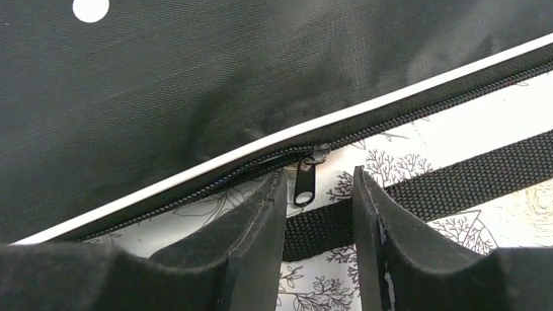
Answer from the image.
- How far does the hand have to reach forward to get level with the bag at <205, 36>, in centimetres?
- 1.9 centimetres
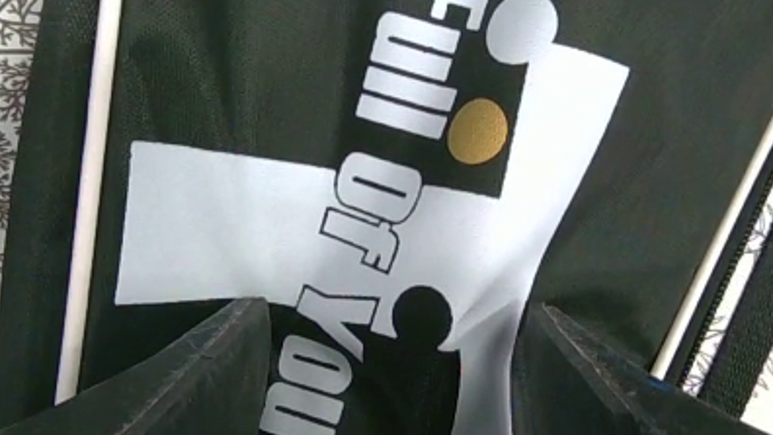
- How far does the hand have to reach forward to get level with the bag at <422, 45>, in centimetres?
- 3.4 centimetres
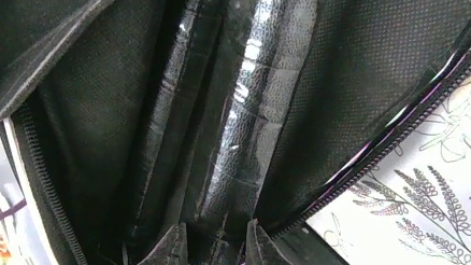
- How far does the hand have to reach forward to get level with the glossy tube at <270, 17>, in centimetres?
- 2.5 centimetres
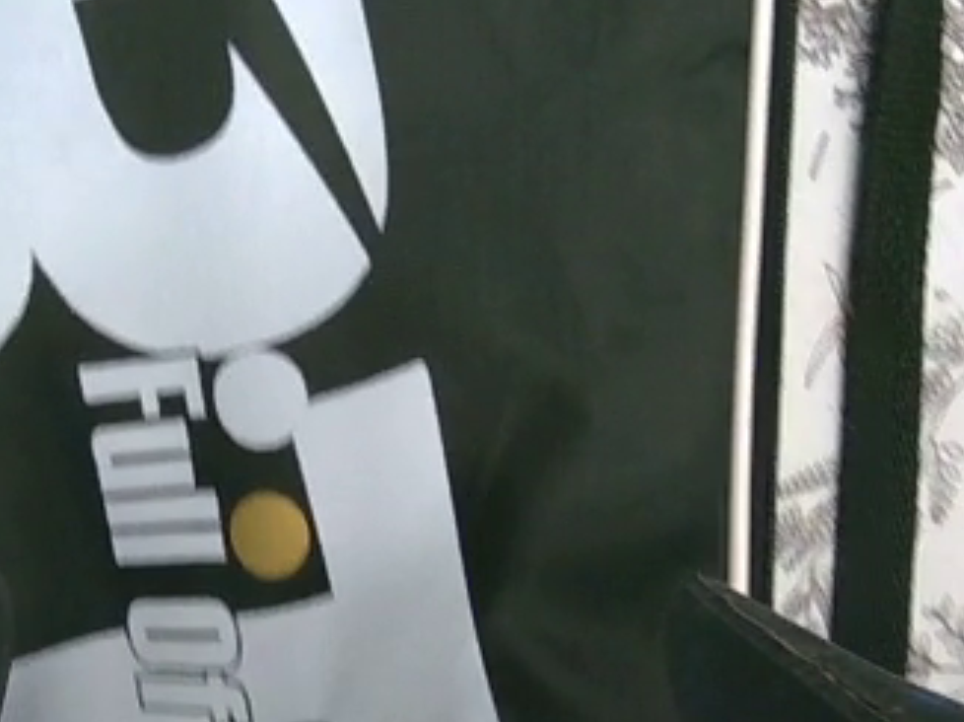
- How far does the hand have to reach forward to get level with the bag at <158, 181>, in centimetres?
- 6.4 centimetres
